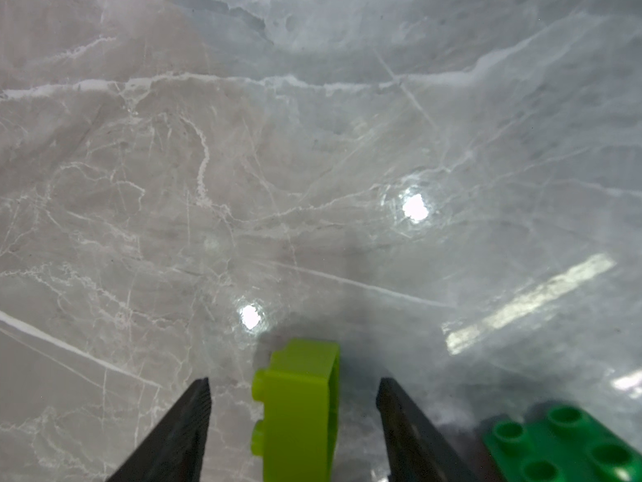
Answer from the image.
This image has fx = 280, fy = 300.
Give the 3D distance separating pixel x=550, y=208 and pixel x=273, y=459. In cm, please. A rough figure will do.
It's about 12 cm.

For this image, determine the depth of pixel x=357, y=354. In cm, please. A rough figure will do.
Somewhere near 11 cm.

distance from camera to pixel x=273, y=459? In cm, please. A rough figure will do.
Looks like 9 cm.

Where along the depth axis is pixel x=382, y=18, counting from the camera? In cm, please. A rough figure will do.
Somewhere near 11 cm.

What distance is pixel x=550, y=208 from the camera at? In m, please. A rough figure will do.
Estimated at 0.10 m.

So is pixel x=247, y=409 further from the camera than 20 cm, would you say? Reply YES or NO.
NO

